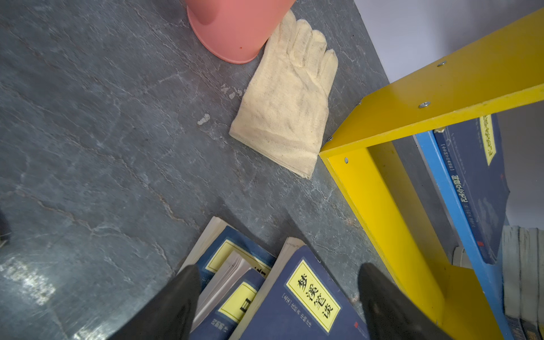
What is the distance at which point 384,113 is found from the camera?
0.879 ft

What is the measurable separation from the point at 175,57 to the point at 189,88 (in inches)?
1.29

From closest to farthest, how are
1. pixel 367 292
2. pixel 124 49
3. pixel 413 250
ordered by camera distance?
1. pixel 367 292
2. pixel 124 49
3. pixel 413 250

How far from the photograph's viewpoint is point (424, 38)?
17.19 inches

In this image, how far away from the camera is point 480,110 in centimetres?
15.7

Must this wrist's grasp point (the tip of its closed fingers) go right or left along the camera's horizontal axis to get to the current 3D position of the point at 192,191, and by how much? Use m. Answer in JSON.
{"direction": "left", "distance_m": 0.085}

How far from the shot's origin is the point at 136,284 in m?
0.16

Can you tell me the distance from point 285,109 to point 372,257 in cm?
29.1

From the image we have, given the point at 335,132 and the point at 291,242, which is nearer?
the point at 291,242

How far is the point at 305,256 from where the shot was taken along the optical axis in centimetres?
21.4

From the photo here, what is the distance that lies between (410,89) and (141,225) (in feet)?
1.21

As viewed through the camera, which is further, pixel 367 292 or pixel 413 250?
pixel 413 250

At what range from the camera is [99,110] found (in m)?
0.17

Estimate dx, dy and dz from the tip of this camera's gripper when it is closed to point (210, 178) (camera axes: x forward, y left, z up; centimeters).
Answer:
(11.5, 7.0, 4.0)

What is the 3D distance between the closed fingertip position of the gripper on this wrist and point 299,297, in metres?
0.14

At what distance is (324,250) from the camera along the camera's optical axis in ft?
0.94

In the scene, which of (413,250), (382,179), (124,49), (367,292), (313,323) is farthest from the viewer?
(413,250)

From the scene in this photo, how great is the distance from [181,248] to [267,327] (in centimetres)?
11.1

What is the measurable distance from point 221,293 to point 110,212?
0.11 m

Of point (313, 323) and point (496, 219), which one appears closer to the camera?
point (313, 323)

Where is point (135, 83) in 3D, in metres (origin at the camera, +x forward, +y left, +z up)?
(0.182, 0.134, 0.075)

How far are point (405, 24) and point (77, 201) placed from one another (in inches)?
25.11

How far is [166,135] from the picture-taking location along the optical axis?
19.1 centimetres

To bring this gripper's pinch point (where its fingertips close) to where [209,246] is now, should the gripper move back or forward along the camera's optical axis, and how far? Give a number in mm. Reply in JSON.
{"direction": "forward", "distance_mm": 79}

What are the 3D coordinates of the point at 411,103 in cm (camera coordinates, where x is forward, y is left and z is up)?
(23.6, -16.9, 7.4)

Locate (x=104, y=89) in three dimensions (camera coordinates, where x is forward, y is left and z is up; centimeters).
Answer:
(16.9, 15.1, 6.4)

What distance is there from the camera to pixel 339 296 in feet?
0.79
